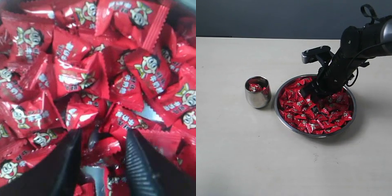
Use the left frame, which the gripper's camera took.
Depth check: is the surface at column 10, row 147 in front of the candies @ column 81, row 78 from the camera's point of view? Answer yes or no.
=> no
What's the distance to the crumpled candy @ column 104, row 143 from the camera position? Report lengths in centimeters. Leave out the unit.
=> 13.0
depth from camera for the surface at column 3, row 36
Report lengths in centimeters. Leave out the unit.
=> 13.4
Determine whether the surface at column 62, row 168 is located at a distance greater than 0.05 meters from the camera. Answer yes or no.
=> yes
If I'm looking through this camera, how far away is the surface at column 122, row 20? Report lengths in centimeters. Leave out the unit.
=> 11.0
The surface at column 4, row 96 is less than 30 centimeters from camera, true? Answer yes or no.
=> yes
